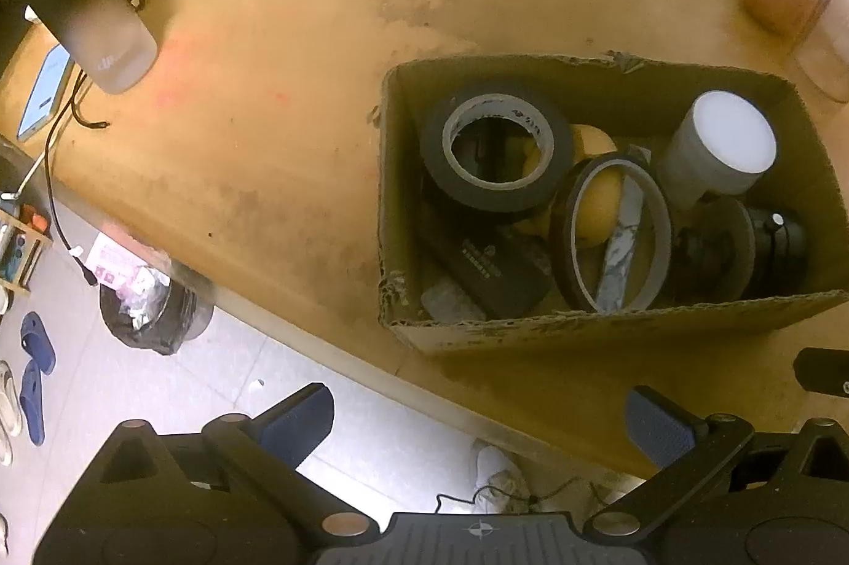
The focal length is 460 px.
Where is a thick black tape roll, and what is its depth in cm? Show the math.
Pixel: (492, 97)
Edges: (429, 115), (562, 178)
Size in pixels = √((562 − 429)² + (178 − 115)²) = 147 px
Real size ≈ 6.9 cm
Distance from the camera = focal length × real size / size in pixels = 460 × 6.9 / 147 = 21.6 cm
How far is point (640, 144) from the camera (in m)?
0.27
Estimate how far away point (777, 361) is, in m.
0.24
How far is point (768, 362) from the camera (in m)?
0.24
